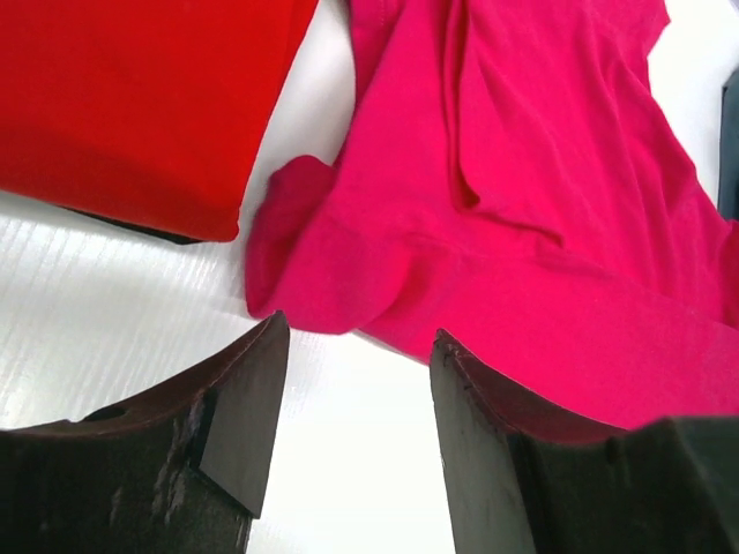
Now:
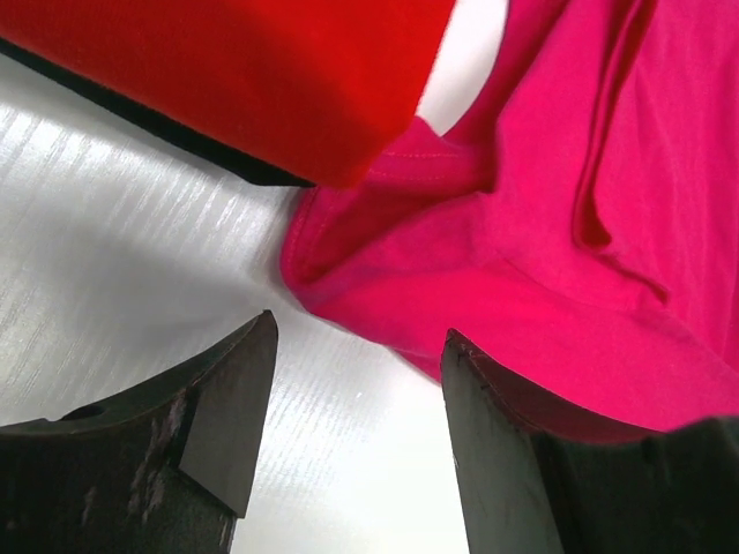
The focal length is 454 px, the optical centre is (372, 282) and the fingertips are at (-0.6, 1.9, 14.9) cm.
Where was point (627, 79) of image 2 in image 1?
[464, 68]
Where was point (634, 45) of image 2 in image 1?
[463, 40]
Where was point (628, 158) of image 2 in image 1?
[488, 131]
